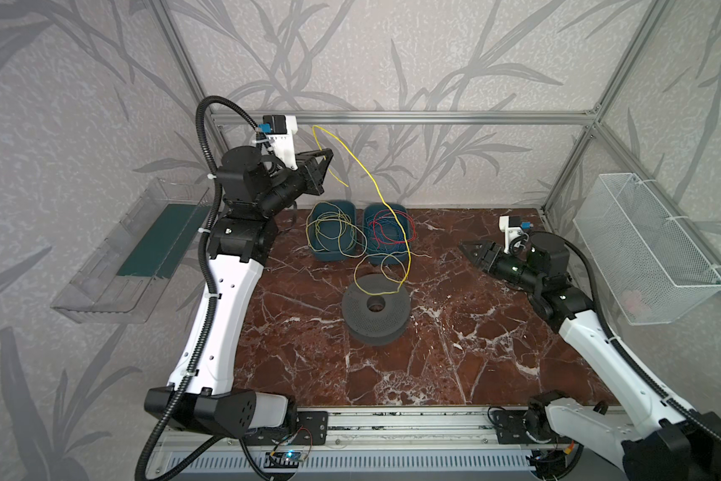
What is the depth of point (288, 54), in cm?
84.6
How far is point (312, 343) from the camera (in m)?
0.891
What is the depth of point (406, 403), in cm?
79.5
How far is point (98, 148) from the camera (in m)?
0.615
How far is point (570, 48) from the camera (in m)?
0.841
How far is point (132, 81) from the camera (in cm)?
69.5
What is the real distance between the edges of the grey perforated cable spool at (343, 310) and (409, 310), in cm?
19.1
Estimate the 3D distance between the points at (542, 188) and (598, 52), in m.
0.497
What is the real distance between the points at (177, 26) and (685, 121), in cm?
124.5
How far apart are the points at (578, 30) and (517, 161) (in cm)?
41.4
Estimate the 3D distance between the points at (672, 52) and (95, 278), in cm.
136.9
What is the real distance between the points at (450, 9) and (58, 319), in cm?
104.6
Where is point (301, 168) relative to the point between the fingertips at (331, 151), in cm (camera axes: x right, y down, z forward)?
-3.7, 5.1, -8.7
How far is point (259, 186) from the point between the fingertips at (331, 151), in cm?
19.7
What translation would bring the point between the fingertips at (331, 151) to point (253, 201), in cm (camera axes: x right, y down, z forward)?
-8.9, 11.6, -15.7
